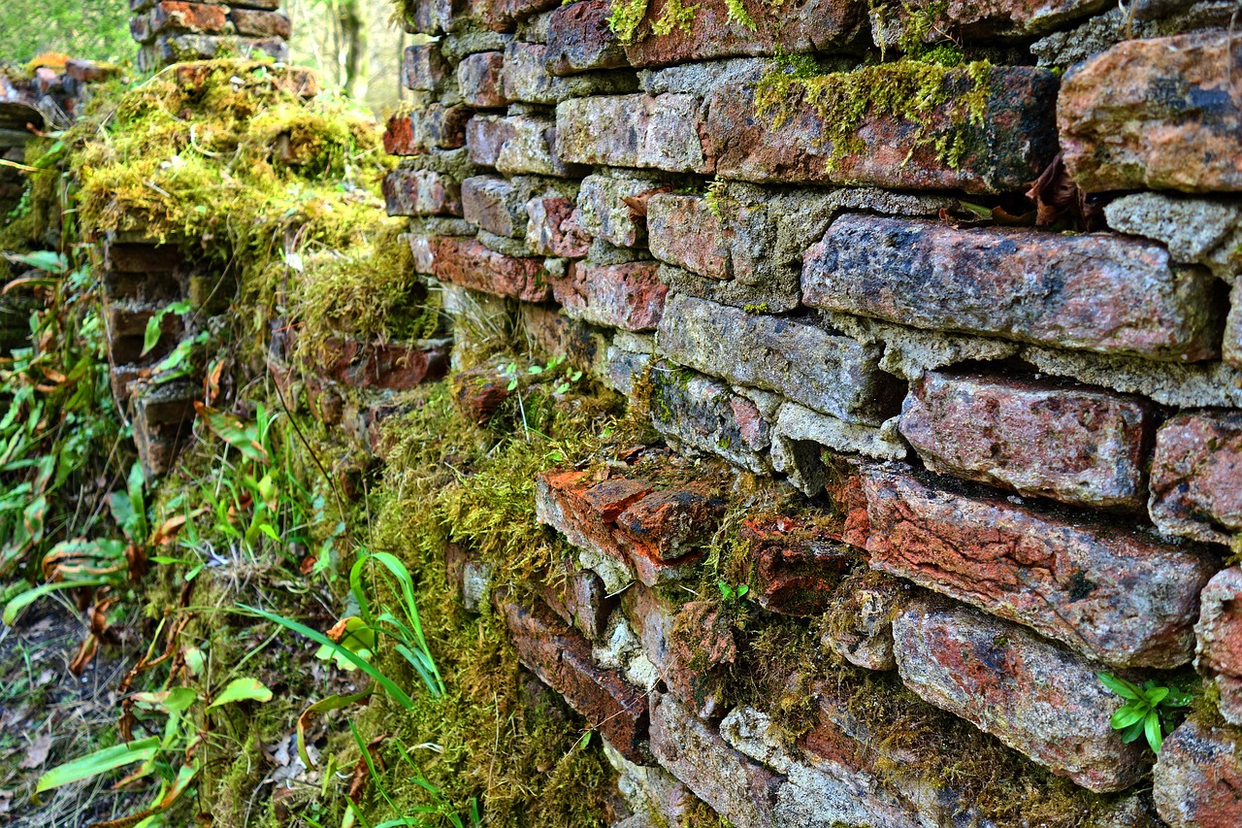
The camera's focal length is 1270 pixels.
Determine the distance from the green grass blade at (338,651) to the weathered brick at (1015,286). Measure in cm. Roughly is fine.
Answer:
Estimated: 60 cm.
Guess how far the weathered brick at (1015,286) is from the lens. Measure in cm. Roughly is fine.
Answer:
Looks like 59 cm.
